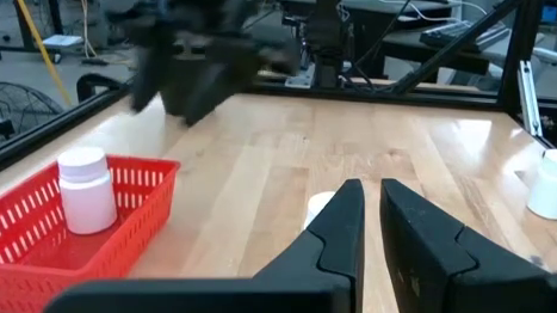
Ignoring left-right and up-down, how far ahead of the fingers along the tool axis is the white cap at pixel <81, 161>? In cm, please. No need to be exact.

19

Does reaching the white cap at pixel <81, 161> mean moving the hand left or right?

left

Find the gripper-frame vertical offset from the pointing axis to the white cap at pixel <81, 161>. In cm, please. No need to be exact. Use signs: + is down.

8

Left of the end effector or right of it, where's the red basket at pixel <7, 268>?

left

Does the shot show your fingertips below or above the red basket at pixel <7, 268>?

above

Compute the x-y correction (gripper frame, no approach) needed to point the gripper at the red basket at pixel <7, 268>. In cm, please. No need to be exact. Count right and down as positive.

-21, 11

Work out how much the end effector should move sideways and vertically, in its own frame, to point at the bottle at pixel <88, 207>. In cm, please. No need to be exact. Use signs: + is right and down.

-22, 12

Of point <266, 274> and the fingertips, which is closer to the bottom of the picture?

point <266, 274>

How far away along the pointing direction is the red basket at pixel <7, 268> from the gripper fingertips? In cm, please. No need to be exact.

10

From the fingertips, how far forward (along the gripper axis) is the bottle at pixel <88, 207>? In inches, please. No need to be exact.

7

